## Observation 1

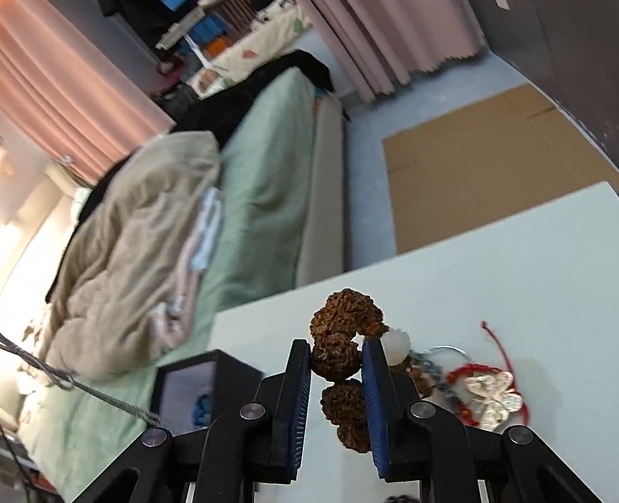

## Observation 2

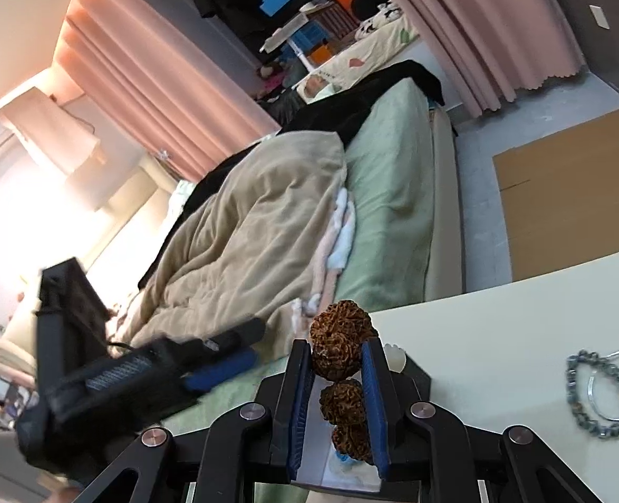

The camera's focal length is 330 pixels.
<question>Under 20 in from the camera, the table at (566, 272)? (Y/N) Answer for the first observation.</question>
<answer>Y</answer>
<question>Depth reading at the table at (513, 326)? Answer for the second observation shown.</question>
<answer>9.1 in</answer>
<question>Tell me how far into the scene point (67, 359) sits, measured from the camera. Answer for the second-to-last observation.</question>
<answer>23.8 in</answer>
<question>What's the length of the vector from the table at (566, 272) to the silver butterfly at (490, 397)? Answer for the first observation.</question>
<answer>4.0 in</answer>
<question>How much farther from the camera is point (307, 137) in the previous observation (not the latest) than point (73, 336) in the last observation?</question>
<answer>30.3 in</answer>
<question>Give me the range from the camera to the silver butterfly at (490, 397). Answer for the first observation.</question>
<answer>6.4 in</answer>
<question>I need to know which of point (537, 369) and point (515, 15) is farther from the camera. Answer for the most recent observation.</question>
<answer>point (515, 15)</answer>
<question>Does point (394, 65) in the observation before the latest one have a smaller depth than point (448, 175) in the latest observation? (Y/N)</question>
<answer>N</answer>
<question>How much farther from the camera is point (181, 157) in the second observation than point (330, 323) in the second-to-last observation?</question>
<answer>81.5 in</answer>
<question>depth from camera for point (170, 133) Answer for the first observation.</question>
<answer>44.6 in</answer>
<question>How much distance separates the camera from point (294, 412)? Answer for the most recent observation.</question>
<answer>3.0 in</answer>
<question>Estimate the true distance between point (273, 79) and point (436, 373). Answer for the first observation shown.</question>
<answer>46.6 in</answer>
